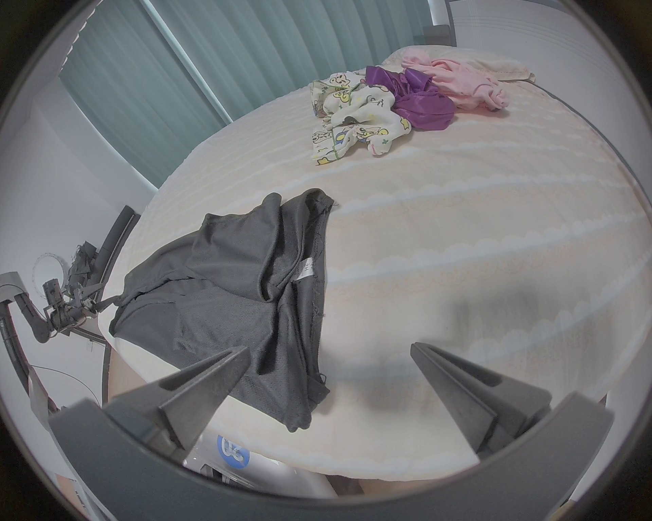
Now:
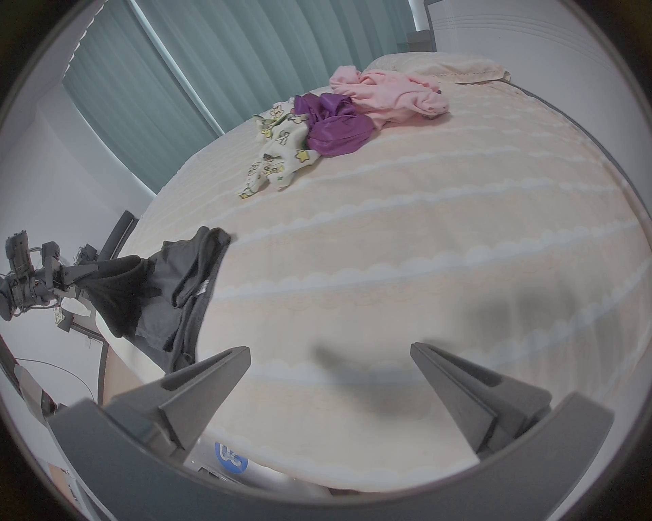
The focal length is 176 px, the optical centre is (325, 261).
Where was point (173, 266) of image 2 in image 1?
[224, 246]
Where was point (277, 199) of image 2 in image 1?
[382, 164]
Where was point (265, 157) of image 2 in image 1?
[346, 121]
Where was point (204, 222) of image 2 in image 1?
[264, 191]
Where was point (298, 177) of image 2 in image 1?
[398, 145]
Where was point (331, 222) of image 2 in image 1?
[471, 191]
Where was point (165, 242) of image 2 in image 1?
[208, 216]
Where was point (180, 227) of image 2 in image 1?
[214, 204]
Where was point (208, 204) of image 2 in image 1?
[258, 175]
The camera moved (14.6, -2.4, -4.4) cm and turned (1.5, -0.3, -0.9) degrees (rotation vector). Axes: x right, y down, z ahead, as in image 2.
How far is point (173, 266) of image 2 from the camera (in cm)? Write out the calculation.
Match in image 1: (224, 246)
Lens distortion: too large to triangulate
Depth ~ 25.2 cm
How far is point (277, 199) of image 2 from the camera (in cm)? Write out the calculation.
Match in image 1: (382, 164)
Lens distortion: too large to triangulate
Depth ~ 24.9 cm
